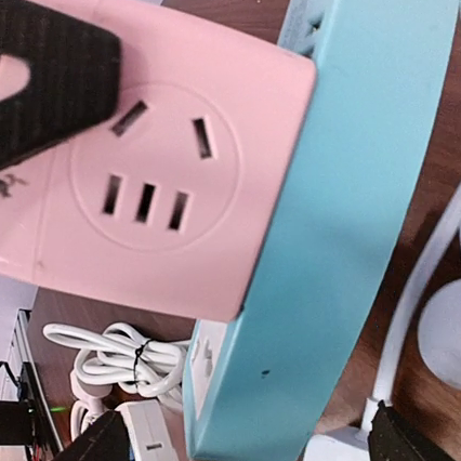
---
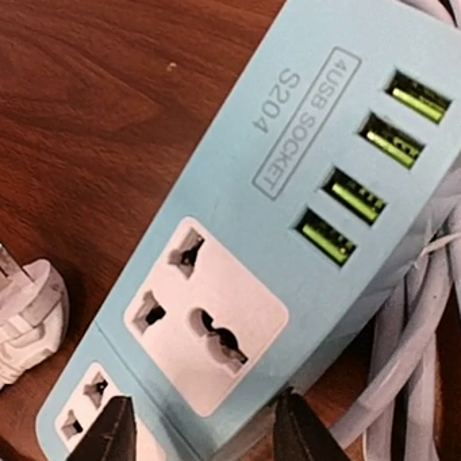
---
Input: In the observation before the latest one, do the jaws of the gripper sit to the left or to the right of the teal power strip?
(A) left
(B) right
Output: A
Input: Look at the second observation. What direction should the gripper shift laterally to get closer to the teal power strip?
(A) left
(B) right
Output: B
